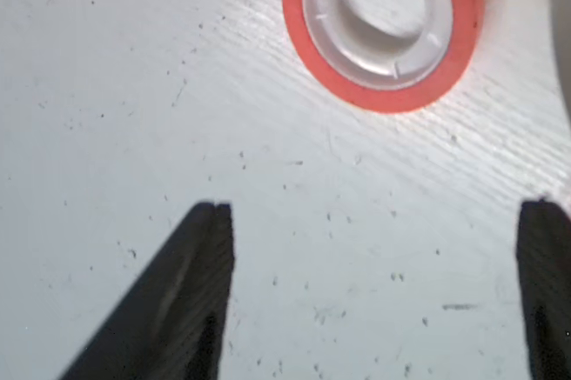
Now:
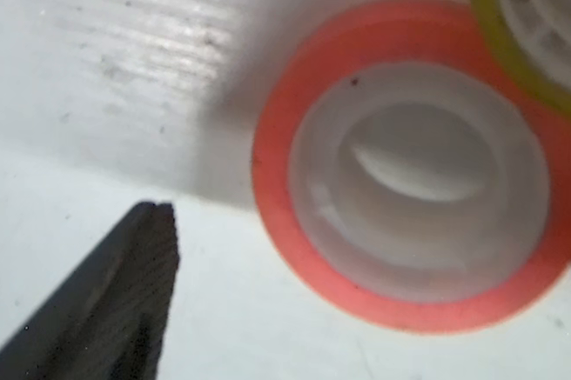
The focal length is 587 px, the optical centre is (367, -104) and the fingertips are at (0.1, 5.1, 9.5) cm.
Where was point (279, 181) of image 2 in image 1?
out of view
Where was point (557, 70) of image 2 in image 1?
out of view
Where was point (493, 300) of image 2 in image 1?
[408, 95]
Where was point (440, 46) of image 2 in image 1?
out of view
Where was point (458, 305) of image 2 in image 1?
[387, 94]
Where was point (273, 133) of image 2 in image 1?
out of view
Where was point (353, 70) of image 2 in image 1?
out of view
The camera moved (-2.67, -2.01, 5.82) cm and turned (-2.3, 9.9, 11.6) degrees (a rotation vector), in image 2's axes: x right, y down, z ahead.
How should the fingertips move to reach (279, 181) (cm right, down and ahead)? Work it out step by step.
Same point in image 1: out of view, so can't triangulate
Estimated depth: about 9.4 cm
Right of the camera: about -1.4 cm
Down from the camera: about 4.3 cm
From the fingertips = (right, down, depth) - fingertips = (-1.4, 4.3, 9.4) - (0.1, 5.1, 9.5) = (-1.5, -0.8, -0.1) cm
Is that point where the fingertips would close? yes
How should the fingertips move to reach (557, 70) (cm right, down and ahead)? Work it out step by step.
Same point in image 1: out of view, so can't triangulate
Estimated depth: about 7.6 cm
Right of the camera: about 2.5 cm
Down from the camera: about 2.1 cm
From the fingertips = (right, down, depth) - fingertips = (2.5, 2.1, 7.6) - (0.1, 5.1, 9.5) = (2.4, -3.0, -1.9) cm
Is that point where the fingertips would close? no
